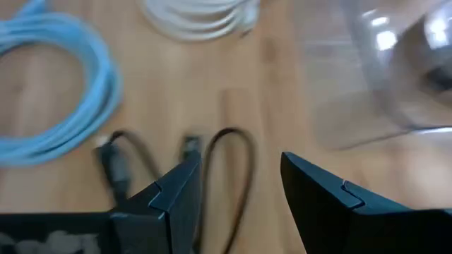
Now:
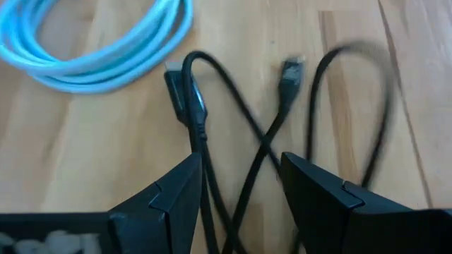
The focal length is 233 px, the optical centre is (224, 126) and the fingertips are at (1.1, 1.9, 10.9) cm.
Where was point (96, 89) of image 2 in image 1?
[34, 159]
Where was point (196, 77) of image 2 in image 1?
[122, 150]
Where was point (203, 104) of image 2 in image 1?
[125, 173]
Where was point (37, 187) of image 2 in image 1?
out of view
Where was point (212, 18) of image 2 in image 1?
[135, 98]
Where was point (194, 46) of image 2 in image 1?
[120, 122]
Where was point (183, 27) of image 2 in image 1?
[110, 107]
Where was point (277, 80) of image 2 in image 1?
[181, 153]
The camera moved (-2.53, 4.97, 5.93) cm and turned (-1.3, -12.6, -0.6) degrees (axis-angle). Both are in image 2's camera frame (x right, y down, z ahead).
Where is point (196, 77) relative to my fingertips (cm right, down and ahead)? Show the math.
In image 1: (122, 150)
Lens distortion: small
Corrected for the turn = (122, 150) rotated by (1.3, 12.6, 0.6) degrees = (178, 142)
Disparity in y = 142 - 77 = 65 px
Pixels from centre = 142 - 126 = 16 px
Depth = (focal length * move down - pixels from centre * move ahead) / disparity = (233 * 4.97 - 16 * 5.93) / 65 = (1158.01 - 94.88) / 65 = 1063.13 / 65 = 16.4 cm
Right of the camera = (x - centre x) * depth / focal length = (196 - 224) * 16.4 / 233 = -2.0 cm
Down from the camera = (y - centre y) * depth / focal length = (77 - 126) * 16.4 / 233 = -3.4 cm
From the fingertips = (right, down, depth) - fingertips = (-2.0, -3.4, 16.4) - (1.1, 1.9, 10.9) = (-3.1, -5.3, 5.5) cm
Would the fingertips close on that exact spot? no
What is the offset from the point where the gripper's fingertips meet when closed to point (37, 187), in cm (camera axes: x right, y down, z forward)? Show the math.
In image 1: out of view, so can't triangulate
Estimated depth: about 14.7 cm
Right of the camera: about -12.0 cm
Down from the camera: about 3.9 cm
From the fingertips = (right, down, depth) - fingertips = (-12.0, 3.9, 14.7) - (1.1, 1.9, 10.9) = (-13.1, 2.0, 3.8) cm
Would the fingertips close on that exact spot? no
